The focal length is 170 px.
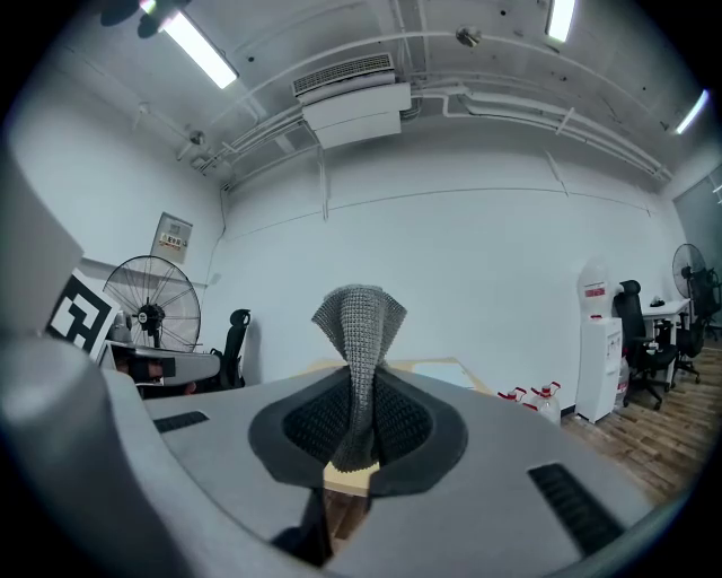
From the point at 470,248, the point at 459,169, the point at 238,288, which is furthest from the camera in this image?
the point at 238,288

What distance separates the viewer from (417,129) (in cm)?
158.2

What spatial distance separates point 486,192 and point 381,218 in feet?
3.32

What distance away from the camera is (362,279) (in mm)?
1408

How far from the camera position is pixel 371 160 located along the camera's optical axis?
1644 millimetres

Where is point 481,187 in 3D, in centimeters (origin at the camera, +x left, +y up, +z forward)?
(-109.7, 86.0, 126.5)

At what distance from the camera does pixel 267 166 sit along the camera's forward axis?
193.2 cm

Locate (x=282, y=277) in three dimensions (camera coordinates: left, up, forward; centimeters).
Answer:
(80.7, 4.7, 165.8)

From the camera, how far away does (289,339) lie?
1.50m

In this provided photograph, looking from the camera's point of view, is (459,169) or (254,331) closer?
(459,169)

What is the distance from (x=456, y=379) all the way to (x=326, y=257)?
1344 millimetres

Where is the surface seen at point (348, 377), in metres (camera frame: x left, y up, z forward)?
(0.007, -0.052, 0.086)

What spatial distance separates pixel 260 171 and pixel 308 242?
1.59 metres

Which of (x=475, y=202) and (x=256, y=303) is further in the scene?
(x=256, y=303)

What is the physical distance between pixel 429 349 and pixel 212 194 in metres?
3.38

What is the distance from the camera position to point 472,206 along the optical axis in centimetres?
126.5

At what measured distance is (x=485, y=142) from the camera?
1.32 metres

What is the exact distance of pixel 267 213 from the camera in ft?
6.25

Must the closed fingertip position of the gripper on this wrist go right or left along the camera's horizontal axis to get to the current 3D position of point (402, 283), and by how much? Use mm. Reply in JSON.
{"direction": "right", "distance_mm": 324}

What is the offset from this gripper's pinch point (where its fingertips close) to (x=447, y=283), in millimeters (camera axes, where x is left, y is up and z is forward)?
(-655, 36, 1107)

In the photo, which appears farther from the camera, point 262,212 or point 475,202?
point 262,212

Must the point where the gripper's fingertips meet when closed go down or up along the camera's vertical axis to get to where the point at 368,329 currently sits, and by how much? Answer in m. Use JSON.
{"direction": "up", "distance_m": 0.025}

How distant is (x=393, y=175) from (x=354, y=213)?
56.2cm

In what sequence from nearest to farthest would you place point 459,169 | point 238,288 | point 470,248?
point 470,248
point 459,169
point 238,288

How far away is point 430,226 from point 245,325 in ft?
6.39

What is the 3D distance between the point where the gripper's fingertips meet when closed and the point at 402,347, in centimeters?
123.4

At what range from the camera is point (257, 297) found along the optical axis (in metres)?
1.71
